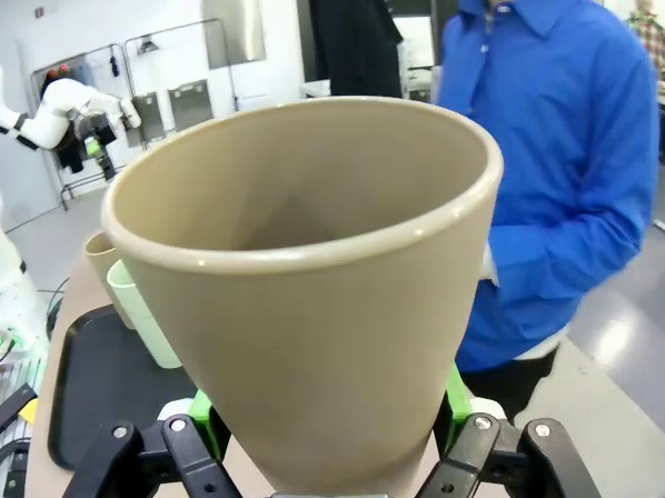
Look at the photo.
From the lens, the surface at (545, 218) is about 51 cm away.
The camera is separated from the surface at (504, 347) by 61 cm.
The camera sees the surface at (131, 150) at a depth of 370 cm.
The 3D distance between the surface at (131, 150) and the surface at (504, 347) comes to 405 cm.
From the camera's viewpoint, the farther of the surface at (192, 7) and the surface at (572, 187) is the surface at (192, 7).
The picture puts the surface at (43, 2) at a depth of 260 cm.
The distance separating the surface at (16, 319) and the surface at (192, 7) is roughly 362 cm.
